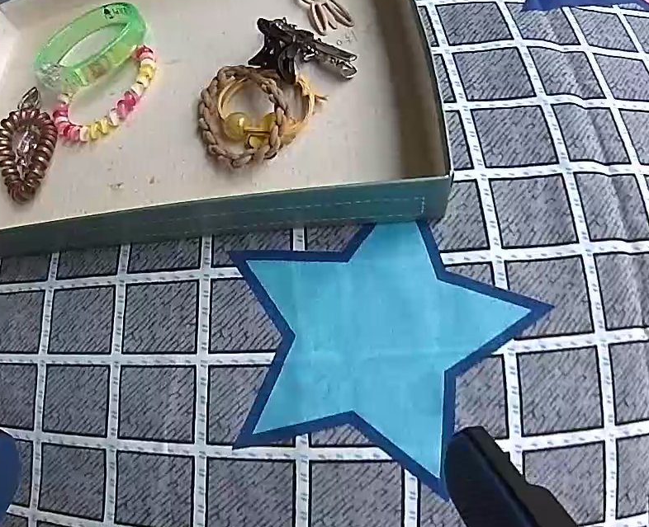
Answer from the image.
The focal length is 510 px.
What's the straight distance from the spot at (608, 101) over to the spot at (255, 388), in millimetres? Roughly 226 millimetres.
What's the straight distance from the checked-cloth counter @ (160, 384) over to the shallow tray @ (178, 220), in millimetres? Roughly 72 millimetres.
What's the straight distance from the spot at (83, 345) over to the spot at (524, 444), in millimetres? Roughly 199 millimetres.
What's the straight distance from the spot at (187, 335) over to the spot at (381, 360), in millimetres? Roughly 84 millimetres.
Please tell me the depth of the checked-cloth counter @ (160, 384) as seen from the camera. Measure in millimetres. Roughly 207 millimetres.
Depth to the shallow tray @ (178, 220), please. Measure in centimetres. 21.0 centimetres from the camera.
